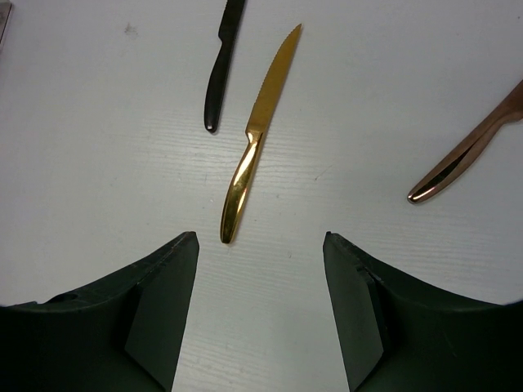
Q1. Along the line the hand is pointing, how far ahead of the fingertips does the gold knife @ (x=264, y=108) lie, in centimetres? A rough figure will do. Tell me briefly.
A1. I'd say 17 cm.

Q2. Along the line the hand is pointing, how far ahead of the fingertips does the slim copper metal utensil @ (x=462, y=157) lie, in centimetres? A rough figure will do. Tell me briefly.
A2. I'd say 10 cm.

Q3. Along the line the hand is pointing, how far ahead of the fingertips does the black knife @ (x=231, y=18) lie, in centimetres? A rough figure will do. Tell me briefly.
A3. I'd say 26 cm.

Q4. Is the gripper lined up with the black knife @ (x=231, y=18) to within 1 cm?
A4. No.

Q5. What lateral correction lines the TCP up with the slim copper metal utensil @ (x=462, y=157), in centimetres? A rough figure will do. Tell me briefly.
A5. It's 16 cm to the right.

